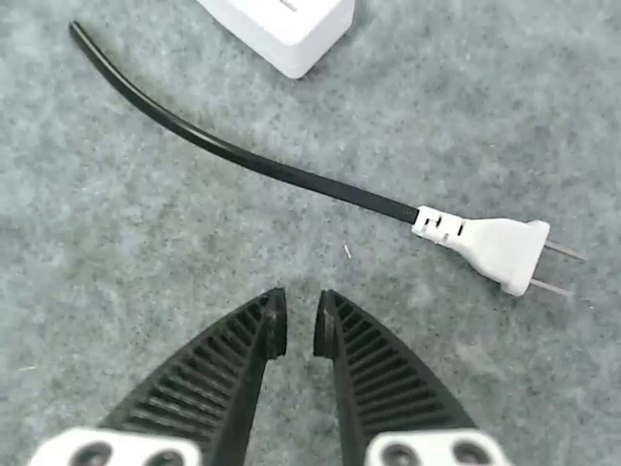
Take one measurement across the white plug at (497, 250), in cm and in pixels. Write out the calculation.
True size ≈ 1.9 cm
Endpoints: (494, 280), (501, 218)
Size in the image = sqrt((501 - 494)^2 + (280 - 218)^2) = 62 px
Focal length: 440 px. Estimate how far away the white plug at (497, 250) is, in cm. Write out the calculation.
Distance = focal length * true size / size in the image = 440 * 1.9 / 62 = 13.5 cm
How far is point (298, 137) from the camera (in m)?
0.142
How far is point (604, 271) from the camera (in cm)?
15.2
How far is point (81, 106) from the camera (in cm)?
13.5
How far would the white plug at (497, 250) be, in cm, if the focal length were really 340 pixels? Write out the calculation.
Distance = focal length * true size / size in the image = 340 * 1.9 / 62 = 10.4 cm
